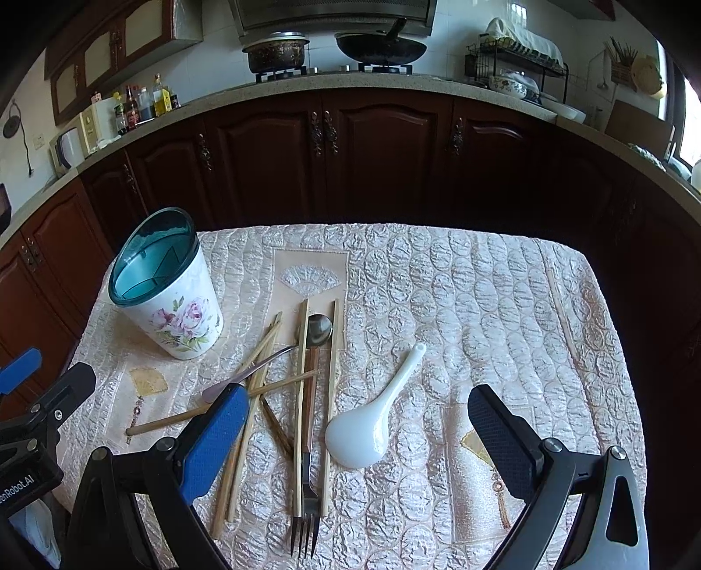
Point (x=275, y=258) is 30 mm above the table.
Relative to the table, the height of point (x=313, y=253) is 34 mm.
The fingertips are 115 mm off the table.
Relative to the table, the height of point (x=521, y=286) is 22 mm.
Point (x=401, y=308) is 0 mm above the table.
